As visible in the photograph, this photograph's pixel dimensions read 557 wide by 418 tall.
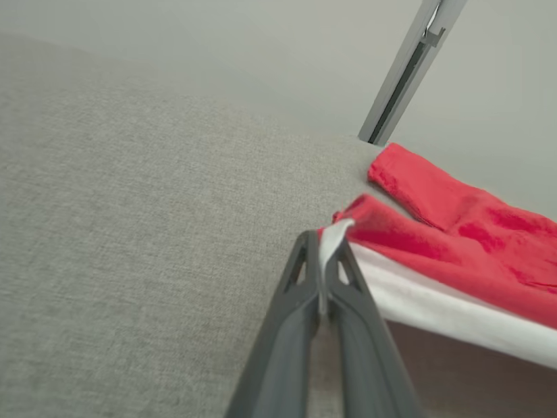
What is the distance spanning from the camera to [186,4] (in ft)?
2.08

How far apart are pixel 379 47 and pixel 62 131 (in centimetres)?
58.8

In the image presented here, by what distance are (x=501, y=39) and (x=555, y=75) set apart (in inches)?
6.09

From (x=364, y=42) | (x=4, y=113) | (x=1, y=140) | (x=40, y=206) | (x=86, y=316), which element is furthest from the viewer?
(x=364, y=42)

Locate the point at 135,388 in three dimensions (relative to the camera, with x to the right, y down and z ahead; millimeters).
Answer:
(-57, 72, 139)

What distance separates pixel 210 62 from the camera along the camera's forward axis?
695mm

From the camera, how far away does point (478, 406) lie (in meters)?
0.16

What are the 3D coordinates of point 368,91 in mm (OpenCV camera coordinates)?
(195, -254, 693)

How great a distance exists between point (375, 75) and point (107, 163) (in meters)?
0.59

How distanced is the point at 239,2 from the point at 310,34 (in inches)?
5.48

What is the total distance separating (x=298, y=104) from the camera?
2.386 feet

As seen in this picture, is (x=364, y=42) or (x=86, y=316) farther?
(x=364, y=42)

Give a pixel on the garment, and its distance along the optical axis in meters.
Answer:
(506, 242), 0.243 meters

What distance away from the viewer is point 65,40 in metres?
0.69

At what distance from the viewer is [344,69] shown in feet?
2.20

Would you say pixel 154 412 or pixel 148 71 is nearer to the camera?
pixel 154 412

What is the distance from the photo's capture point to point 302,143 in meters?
0.34

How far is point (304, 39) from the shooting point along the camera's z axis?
647 millimetres
